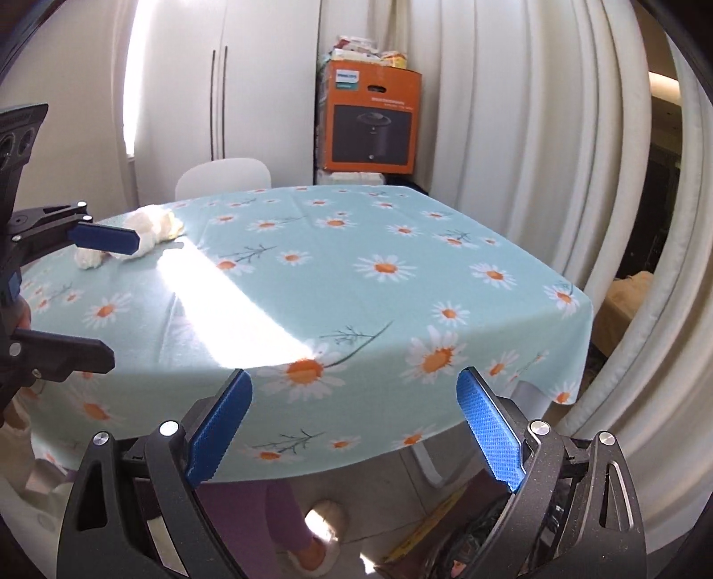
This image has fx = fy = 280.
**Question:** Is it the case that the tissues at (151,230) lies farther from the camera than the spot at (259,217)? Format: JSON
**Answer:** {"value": false}

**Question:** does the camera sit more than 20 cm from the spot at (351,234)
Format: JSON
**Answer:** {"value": true}

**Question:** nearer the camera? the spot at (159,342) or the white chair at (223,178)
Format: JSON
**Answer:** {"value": "spot at (159,342)"}

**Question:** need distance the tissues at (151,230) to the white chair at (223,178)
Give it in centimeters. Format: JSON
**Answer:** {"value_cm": 72.5}

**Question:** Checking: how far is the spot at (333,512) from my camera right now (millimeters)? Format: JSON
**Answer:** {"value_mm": 573}

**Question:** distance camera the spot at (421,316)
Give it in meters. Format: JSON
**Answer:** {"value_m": 0.220}

